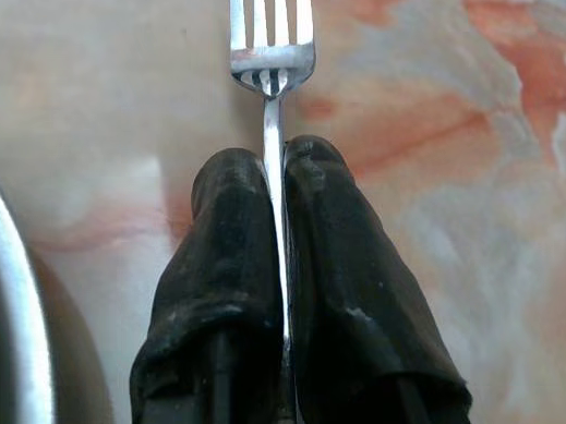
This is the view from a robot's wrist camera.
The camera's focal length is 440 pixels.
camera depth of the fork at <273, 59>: 5.1in
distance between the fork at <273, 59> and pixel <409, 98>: 1.9in
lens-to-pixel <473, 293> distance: 4.4in
